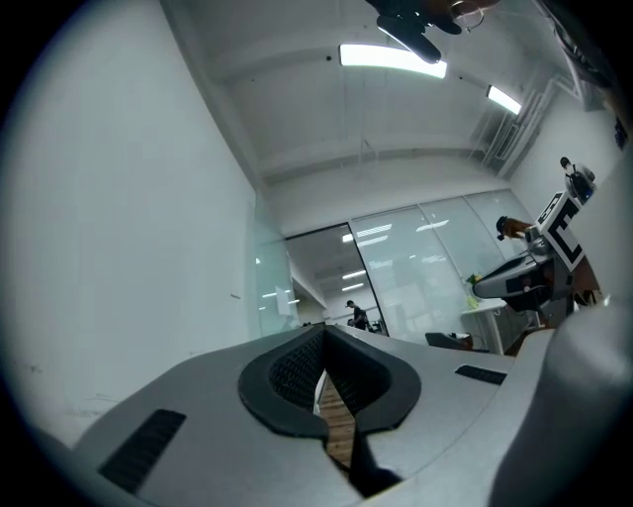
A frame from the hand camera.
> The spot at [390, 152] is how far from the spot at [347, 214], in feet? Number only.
5.2
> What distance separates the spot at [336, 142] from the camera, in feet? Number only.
6.6
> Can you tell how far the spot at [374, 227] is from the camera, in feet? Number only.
6.1
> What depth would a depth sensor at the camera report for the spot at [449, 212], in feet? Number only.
5.9
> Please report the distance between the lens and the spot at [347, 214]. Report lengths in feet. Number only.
6.5
